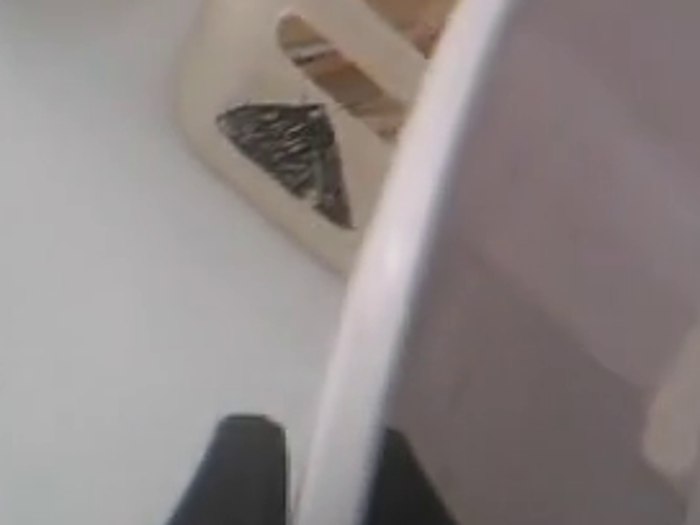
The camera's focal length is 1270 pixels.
Which is the far one, point (181, 24) or point (261, 47)? Use a full sentence. -> Depth comparison of point (181, 24) and point (261, 47): the farther is point (181, 24).
Camera distance of point (222, 317)? Use a full sentence. -> Relative to the camera, point (222, 317) sits at a depth of 0.565 metres.
Calculate the distance from point (222, 317) to point (114, 472). Use a full sentence. -> Measured point to point, point (222, 317) and point (114, 472) are 0.091 metres apart.
How distant is point (196, 407) from point (209, 335)? Use a full sentence. -> Measured in 3D, the distance from point (209, 335) to point (196, 407) is 0.036 metres.
Point (114, 472) is less than 1.1 metres from camera, true? Write 1 for yes and 0 for no. -> 1
What is the depth value of point (209, 335)? Tell me briefly. -> Point (209, 335) lies at roughly 0.557 metres from the camera.
How much distance separates the camera from point (19, 256)? Tell me briefly. -> By my estimate, point (19, 256) is 0.541 metres from the camera.
